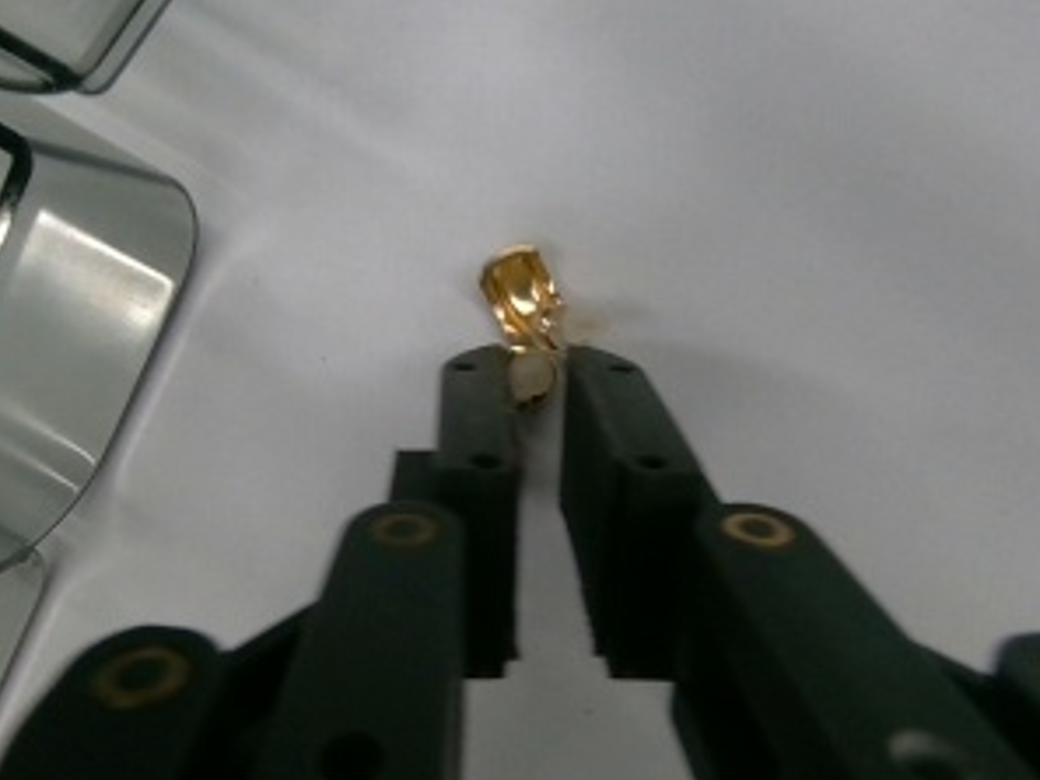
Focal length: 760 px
**What is the real-world size of the small gold-coloured metal fitting at (516, 281) at its longest?**
0.8 inches

